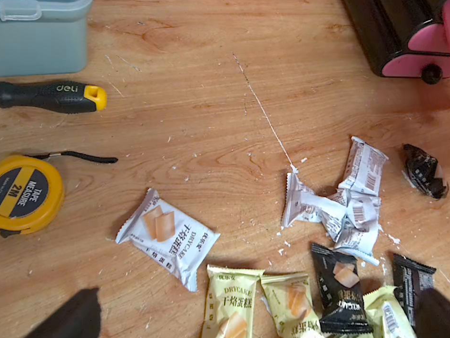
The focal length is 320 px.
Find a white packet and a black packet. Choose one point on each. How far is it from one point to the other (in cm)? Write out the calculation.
White packet: at (164, 233), depth: about 29.4 cm
Black packet: at (342, 300), depth: about 30.4 cm
Difference across the image: about 17.8 cm
Depth difference = 30.4 - 29.4 = 1.0 cm
Distance = sqrt(difference across the image^2 + depth difference^2) = sqrt(17.8^2 + 1.0^2) = 17.8 cm
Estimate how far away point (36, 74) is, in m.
0.333
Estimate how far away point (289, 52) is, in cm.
48.3
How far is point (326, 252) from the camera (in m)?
0.340
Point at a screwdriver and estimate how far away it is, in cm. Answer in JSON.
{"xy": [56, 96], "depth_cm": 31.5}
